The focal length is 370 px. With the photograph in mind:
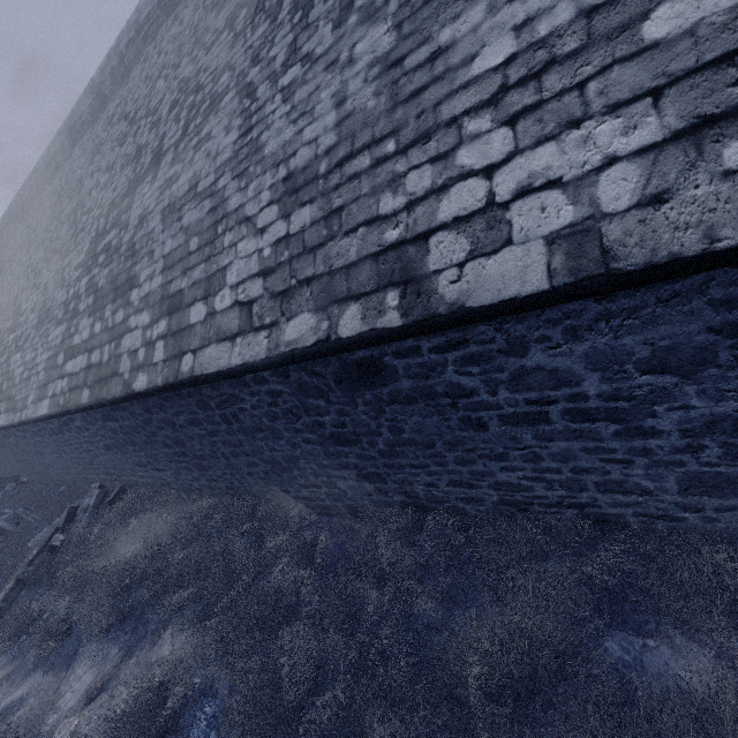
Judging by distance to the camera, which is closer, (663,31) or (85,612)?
(663,31)

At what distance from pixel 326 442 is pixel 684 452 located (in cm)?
322

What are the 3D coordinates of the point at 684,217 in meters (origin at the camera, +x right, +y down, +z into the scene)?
(1.51, -0.73, 1.77)

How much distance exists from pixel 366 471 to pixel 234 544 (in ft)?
9.80

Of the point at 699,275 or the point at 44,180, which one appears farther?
the point at 44,180

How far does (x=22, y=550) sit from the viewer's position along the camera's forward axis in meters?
8.62

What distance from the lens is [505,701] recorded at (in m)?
2.80

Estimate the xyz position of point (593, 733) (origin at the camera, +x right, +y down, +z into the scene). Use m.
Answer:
(1.47, 2.39, 2.42)

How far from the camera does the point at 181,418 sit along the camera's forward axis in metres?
5.44

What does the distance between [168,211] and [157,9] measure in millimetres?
6319

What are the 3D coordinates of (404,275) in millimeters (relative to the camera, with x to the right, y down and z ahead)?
(258, -689, 2707)

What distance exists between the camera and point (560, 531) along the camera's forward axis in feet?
11.5

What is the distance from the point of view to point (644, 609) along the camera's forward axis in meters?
2.99

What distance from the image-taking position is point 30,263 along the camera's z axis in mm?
11156

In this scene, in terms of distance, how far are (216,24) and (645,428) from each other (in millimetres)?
7854

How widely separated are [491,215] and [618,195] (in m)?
0.68

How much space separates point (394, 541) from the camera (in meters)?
4.26

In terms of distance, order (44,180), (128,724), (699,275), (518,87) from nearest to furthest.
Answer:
(699,275)
(518,87)
(128,724)
(44,180)

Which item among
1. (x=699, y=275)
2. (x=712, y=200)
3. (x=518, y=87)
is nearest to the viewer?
(x=712, y=200)

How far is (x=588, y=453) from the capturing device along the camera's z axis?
294 cm

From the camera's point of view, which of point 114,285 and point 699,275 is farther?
point 114,285

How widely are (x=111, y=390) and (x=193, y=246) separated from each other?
2.60 metres

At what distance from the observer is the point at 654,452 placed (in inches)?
106
